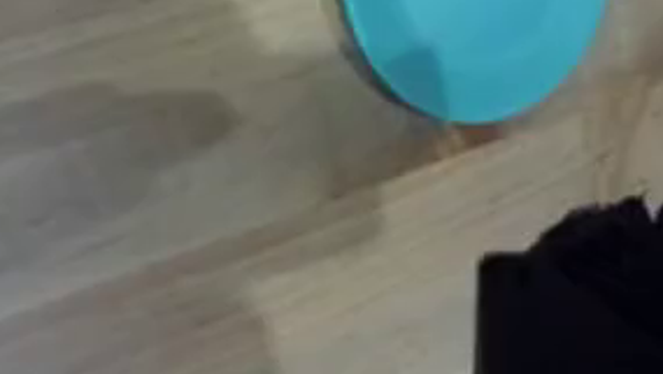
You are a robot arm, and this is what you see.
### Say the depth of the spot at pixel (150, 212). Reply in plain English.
Measured from the camera, the spot at pixel (150, 212) is 27.3 cm away.

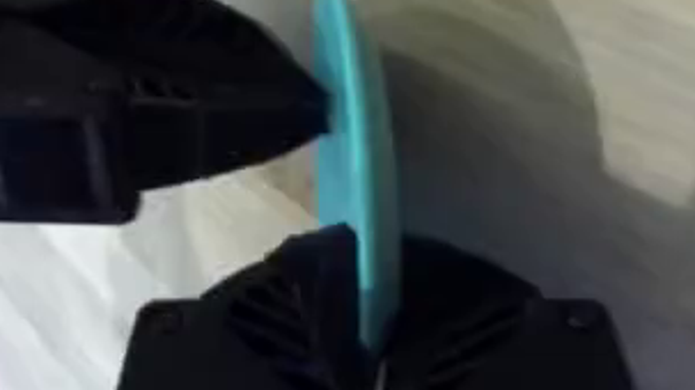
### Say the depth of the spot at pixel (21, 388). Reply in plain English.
Measured from the camera, the spot at pixel (21, 388) is 60.1 cm away.

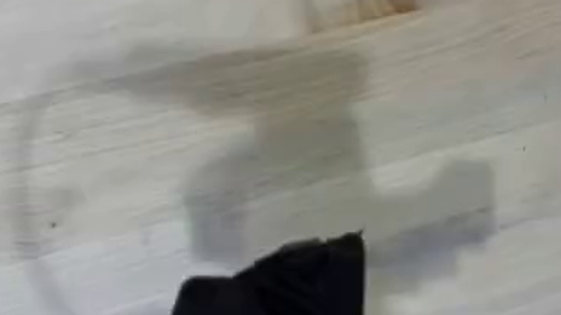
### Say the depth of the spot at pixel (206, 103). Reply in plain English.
Measured from the camera, the spot at pixel (206, 103) is 41.5 cm away.

